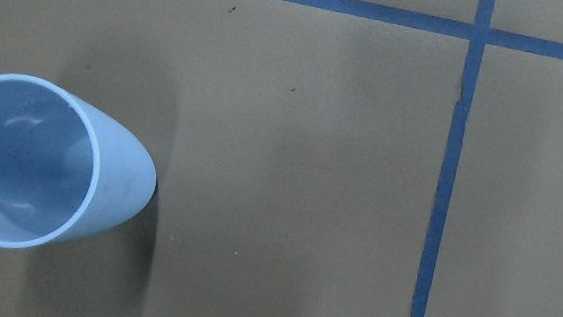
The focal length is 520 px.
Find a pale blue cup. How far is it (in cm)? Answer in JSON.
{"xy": [66, 174], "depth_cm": 31.5}
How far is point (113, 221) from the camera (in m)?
0.28
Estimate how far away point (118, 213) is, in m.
0.28
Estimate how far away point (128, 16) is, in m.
0.34
